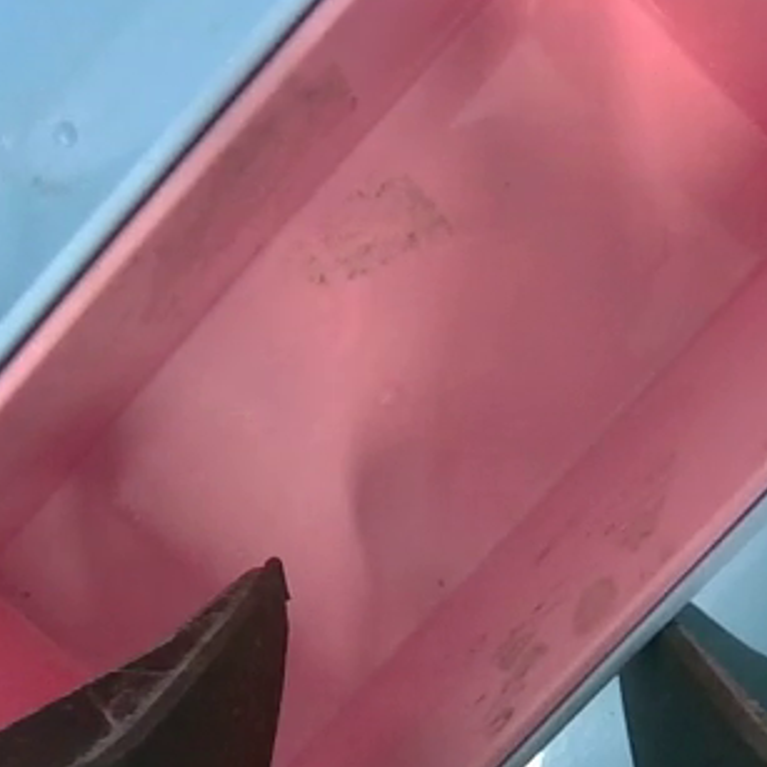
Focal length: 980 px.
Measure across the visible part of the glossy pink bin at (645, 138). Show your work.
Actual size ≈ 7.0 cm
Edges: (143, 210), (607, 650)
Size in pixels = √((607 − 143)² + (650 − 210)²) = 639 px
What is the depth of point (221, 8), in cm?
16.8
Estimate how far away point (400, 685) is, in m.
0.162
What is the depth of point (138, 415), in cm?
16.9
